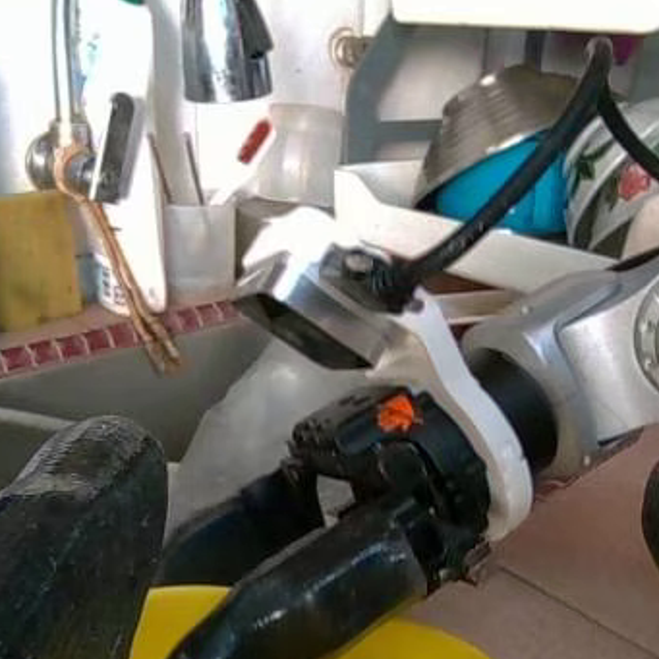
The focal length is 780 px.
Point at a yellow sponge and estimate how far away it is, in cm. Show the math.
Position in the image: (22, 230)
Edges: (13, 196), (40, 322)
Span in pixels = √((40 - 13)² + (322 - 196)²) = 129 px
True span ≈ 9.0 cm
Depth = focal length × true span / span in pixels = 780 × 9.0 / 129 = 54.4 cm
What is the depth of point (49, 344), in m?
0.54
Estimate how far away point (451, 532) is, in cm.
21.5
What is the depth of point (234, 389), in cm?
60.3
